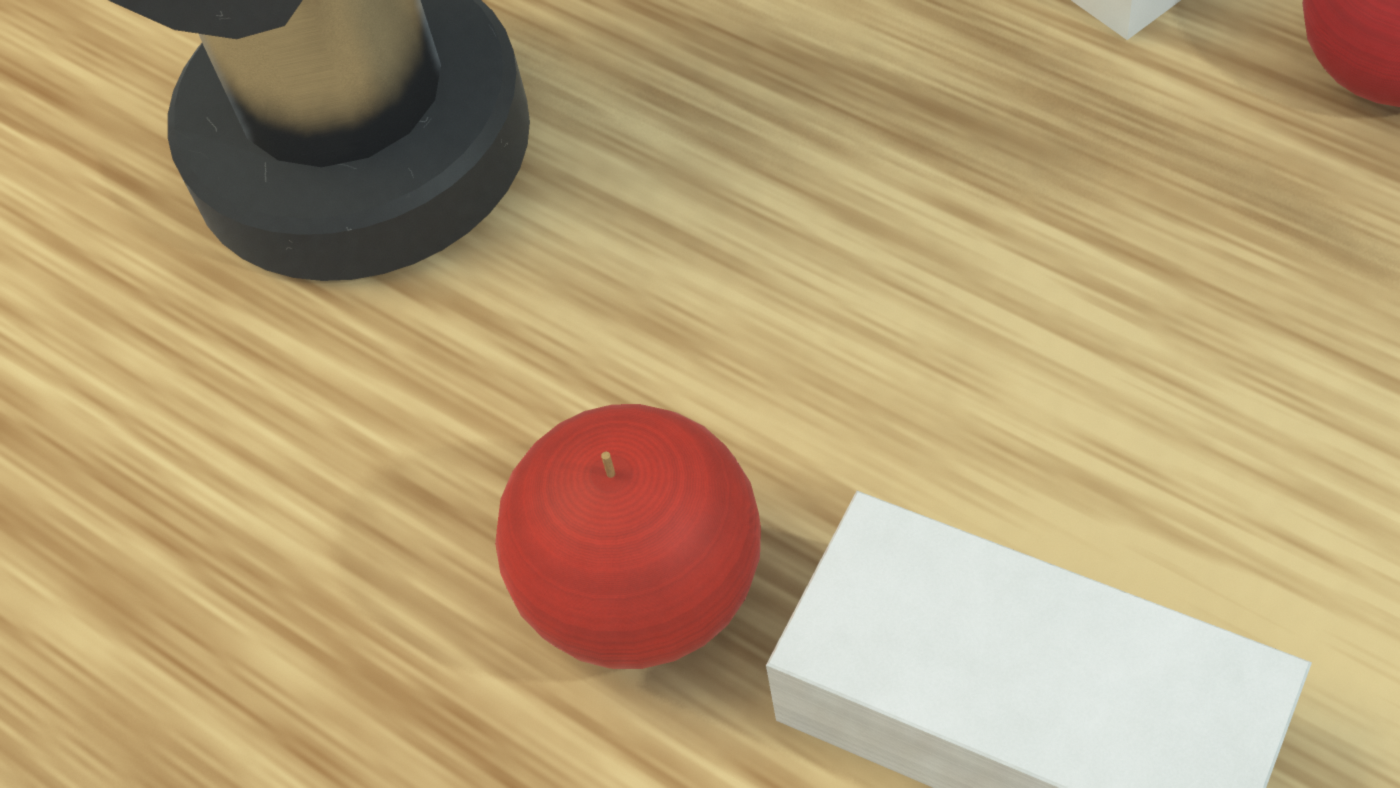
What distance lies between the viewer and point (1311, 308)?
630 mm

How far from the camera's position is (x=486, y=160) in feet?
2.19

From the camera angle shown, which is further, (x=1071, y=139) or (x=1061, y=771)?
(x=1071, y=139)

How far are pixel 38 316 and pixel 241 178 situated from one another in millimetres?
94

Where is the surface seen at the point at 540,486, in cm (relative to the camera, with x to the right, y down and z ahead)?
(-4.6, 2.7, 54.4)

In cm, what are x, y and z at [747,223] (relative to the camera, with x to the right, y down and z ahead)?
(1.7, -6.1, 67.5)

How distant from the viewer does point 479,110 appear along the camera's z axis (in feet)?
2.20

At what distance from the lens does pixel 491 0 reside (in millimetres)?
749

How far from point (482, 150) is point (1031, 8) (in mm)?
216

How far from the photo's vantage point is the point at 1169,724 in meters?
0.51

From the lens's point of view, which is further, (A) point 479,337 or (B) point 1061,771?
(A) point 479,337

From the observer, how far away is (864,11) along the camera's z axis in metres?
0.72

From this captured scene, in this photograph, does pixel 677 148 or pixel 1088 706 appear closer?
pixel 1088 706

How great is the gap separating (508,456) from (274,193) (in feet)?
0.42

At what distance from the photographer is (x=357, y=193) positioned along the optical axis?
65.6 cm

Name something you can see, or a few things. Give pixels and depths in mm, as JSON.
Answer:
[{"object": "box", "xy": [1018, 669], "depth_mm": 528}]

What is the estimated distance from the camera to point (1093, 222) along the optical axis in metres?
0.66

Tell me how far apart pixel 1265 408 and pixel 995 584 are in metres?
0.13
